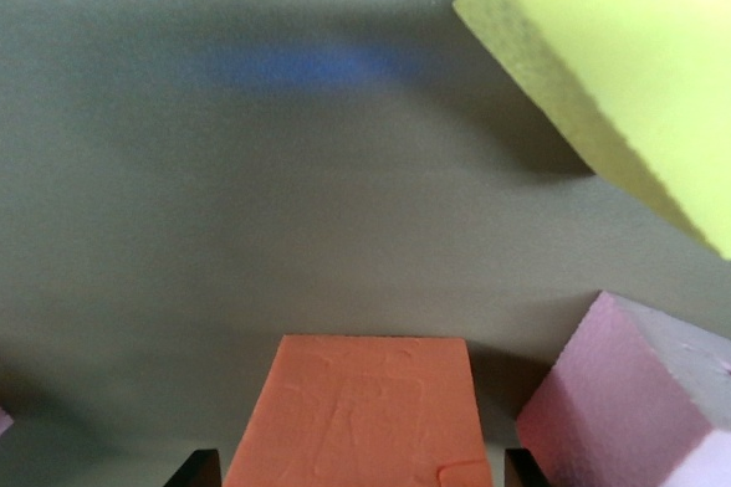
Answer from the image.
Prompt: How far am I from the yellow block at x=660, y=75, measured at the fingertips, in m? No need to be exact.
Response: 0.14

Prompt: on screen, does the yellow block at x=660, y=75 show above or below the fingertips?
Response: Above.

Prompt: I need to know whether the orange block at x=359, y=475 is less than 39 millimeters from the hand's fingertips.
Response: No.

